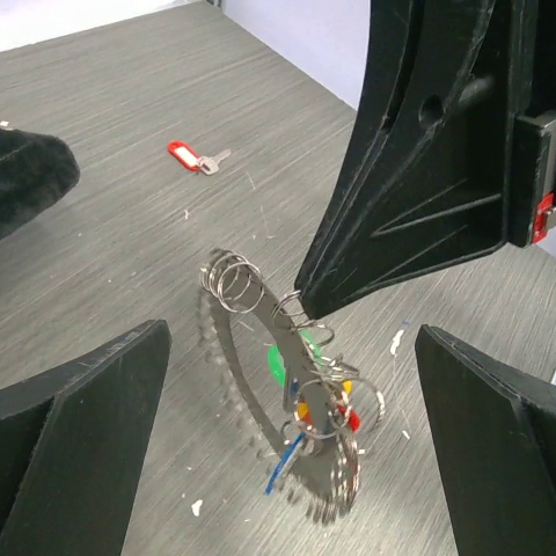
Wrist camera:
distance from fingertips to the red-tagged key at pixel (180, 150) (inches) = 16.4
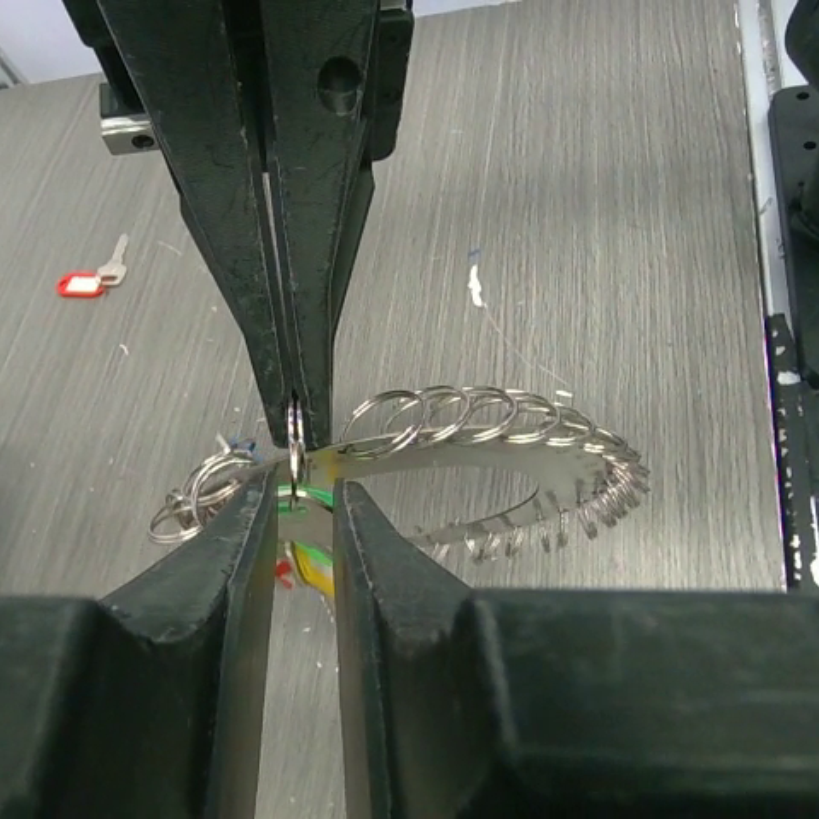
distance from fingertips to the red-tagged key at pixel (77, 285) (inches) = 17.1
